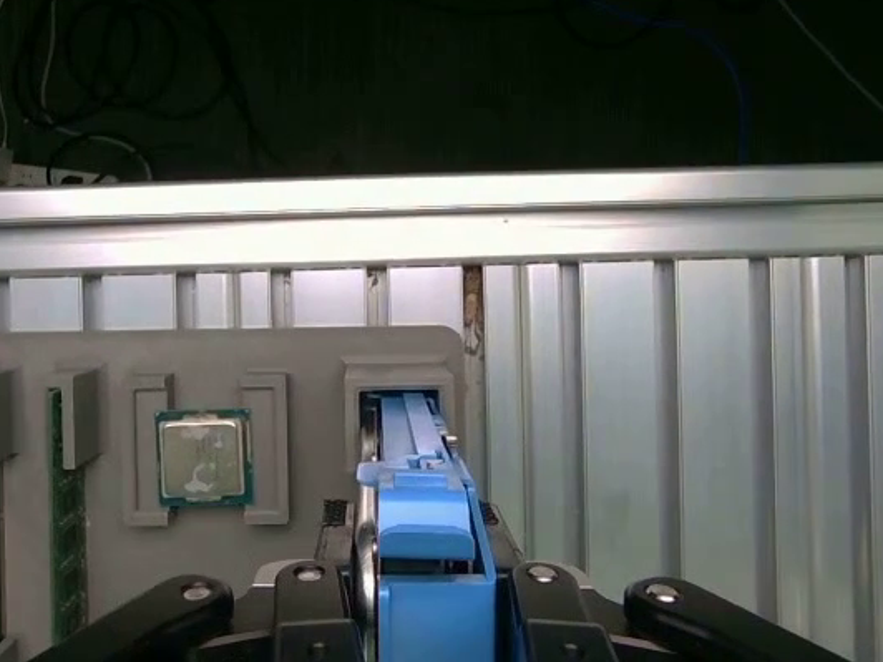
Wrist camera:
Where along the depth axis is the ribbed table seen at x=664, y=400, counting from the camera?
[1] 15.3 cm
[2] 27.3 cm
2
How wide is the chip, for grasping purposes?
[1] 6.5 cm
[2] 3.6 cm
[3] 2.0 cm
2
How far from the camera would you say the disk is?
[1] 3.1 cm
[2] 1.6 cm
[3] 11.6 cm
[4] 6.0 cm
3
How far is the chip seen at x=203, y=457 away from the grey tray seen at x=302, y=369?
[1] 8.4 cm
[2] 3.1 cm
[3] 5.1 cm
3
